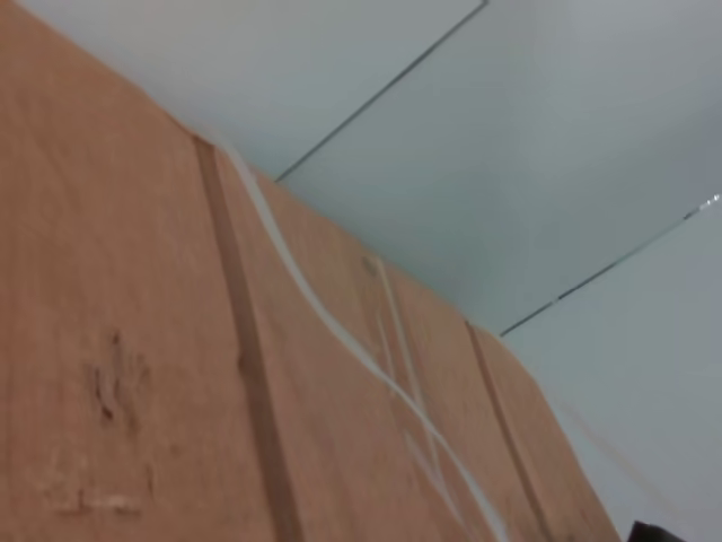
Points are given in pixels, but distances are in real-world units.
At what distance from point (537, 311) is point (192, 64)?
535mm

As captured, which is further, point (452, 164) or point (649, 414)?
point (649, 414)

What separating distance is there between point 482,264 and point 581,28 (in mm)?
270

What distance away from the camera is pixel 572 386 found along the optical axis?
0.80 metres

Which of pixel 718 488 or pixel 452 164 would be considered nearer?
pixel 452 164

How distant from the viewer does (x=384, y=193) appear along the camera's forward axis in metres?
0.60

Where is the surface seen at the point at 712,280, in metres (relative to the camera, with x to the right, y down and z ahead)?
(0.388, 0.007, 0.750)

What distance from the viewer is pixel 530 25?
0.51 meters

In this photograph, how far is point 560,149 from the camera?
623 mm

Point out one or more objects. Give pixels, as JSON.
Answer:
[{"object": "strap", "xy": [349, 342]}]

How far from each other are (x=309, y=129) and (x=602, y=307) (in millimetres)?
457

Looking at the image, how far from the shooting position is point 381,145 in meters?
0.55

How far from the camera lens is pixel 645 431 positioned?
748mm

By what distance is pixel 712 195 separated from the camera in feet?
2.48

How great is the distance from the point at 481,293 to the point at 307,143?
0.32 m

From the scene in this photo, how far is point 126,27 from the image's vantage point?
41.8 centimetres

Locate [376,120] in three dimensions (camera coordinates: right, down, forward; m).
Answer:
(0.018, -0.119, 0.532)

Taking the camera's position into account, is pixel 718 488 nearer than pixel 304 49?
No
